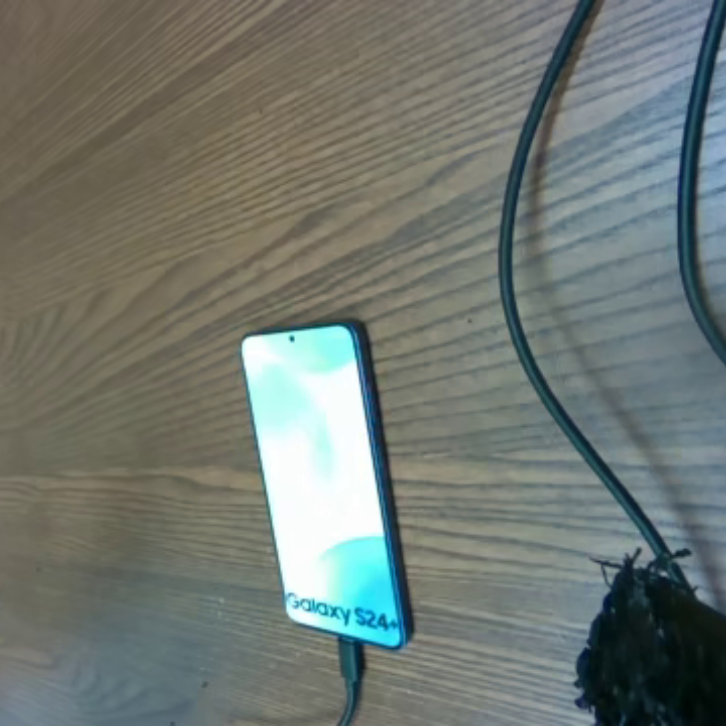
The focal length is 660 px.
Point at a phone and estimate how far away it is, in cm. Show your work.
Position in the image: (309, 386)
Edge pixels: (300, 329), (353, 637)
Apparent size = √((353 - 300)² + (637 - 329)²) = 313 px
Real size ≈ 15.5 cm
Distance from the camera = focal length · real size / apparent size = 660 · 15.5 / 313 = 32.7 cm
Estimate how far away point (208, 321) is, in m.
0.366
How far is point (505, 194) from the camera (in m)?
0.249
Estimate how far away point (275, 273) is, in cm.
32.9
